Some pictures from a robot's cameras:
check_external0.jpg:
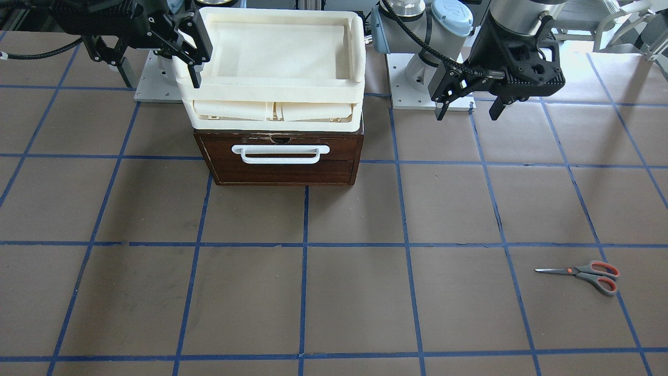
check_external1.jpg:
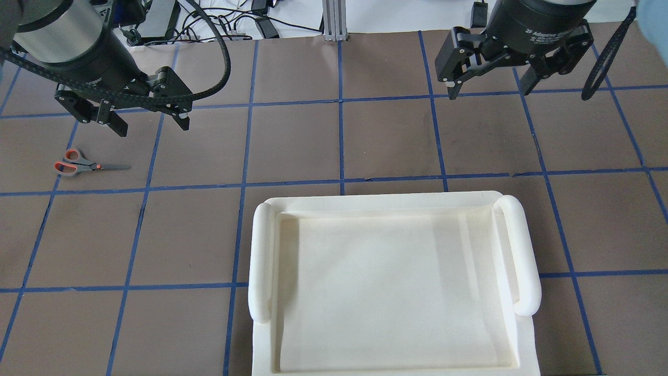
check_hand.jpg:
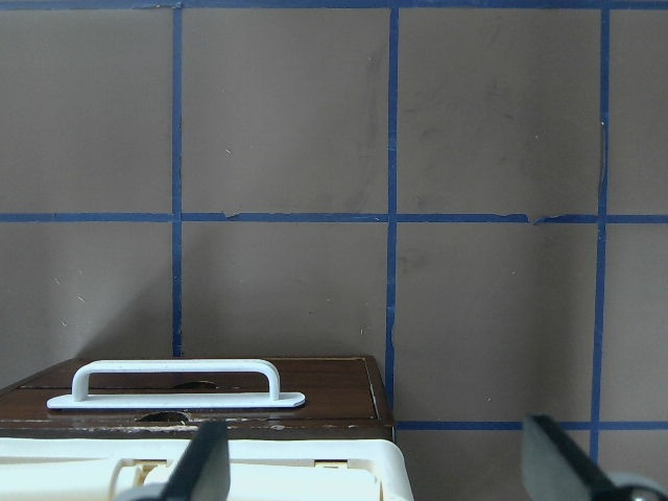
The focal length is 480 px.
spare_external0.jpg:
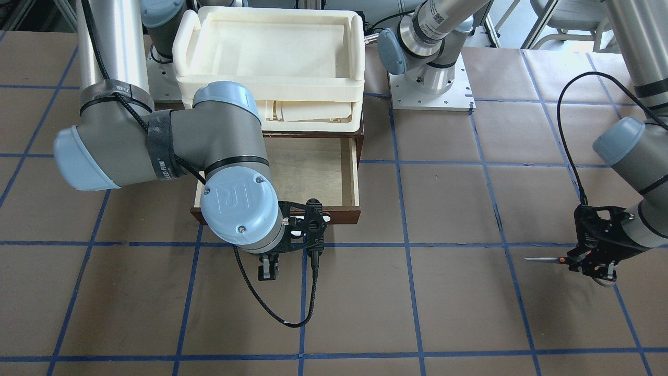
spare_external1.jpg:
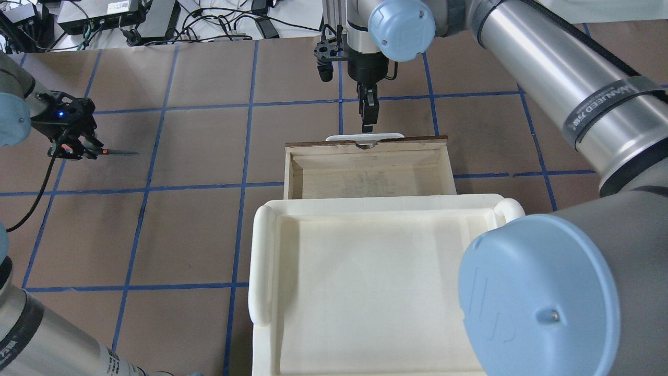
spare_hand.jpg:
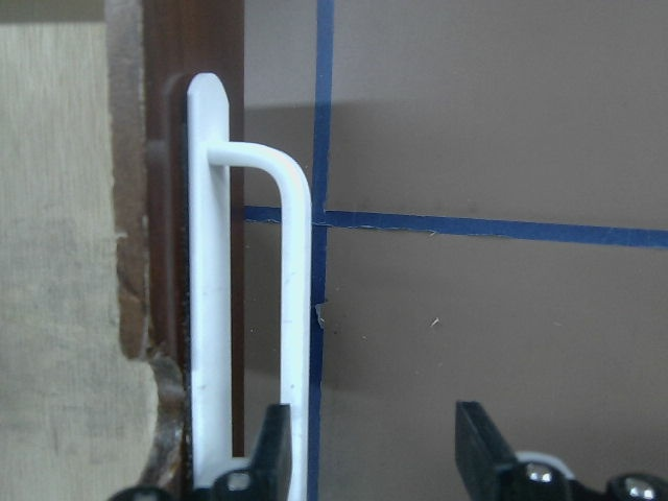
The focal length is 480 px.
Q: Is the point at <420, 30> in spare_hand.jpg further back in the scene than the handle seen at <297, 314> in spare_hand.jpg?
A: Yes.
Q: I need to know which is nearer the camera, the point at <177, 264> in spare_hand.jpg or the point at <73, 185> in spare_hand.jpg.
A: Pretty sure it's the point at <177, 264> in spare_hand.jpg.
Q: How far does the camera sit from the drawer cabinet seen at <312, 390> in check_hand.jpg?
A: I'd estimate 426 mm.
